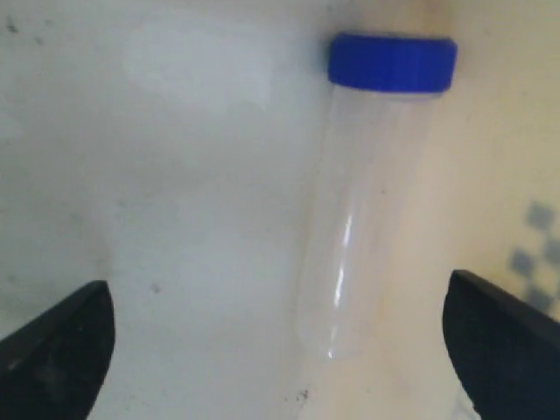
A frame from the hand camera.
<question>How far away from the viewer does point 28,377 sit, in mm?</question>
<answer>about 70mm</answer>
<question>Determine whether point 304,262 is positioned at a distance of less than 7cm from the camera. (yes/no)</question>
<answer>no</answer>
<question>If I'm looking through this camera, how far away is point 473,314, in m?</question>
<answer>about 0.095m</answer>
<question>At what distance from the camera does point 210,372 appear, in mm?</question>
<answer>about 160mm</answer>
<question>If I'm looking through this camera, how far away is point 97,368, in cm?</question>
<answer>about 9.5cm</answer>
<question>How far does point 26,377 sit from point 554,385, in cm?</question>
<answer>about 8.5cm</answer>
